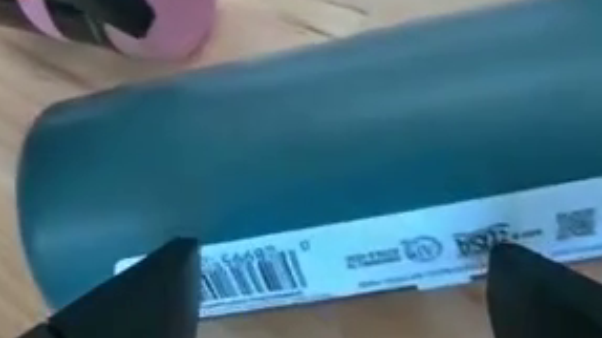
1. Who is nearer to the camera, the point at (355, 318) or the point at (498, 288)?
point at (498, 288)
2. Who is nearer to the camera, the point at (366, 299) or the point at (353, 91)?
point at (353, 91)
3. Who is nearer to the camera, the point at (447, 175) or the point at (93, 80)?
point at (447, 175)
